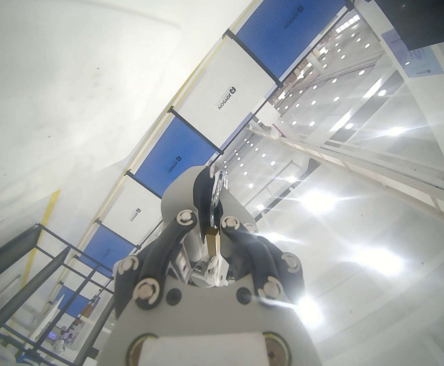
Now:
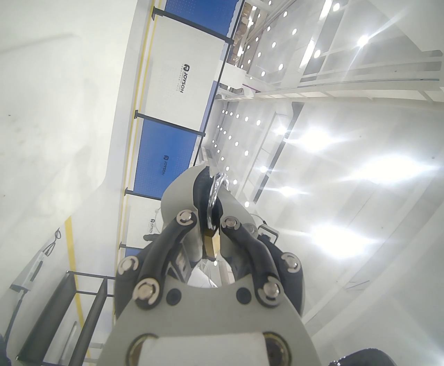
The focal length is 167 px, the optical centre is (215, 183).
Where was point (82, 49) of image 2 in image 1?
[177, 43]
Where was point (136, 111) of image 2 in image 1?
[171, 106]
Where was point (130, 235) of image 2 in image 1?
[110, 215]
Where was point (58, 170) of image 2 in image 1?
[102, 134]
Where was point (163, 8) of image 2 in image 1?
[235, 33]
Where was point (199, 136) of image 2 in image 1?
[217, 153]
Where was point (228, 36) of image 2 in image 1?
[280, 79]
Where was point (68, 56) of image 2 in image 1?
[166, 43]
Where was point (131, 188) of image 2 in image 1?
[134, 172]
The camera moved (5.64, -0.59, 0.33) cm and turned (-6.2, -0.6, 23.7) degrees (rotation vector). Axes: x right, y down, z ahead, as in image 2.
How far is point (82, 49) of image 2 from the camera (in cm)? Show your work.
Same point in image 1: (177, 43)
Lens distortion: too large to triangulate
Estimated depth ~ 24.5 cm
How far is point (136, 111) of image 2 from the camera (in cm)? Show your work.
Same point in image 1: (171, 106)
Lens distortion: small
Without the rotation = (171, 106) rotated by (6.2, 0.6, -23.7) degrees = (138, 109)
Shift in x = 138 - 136 = 2 px, too small to triangulate
Estimated depth ~ 272.1 cm
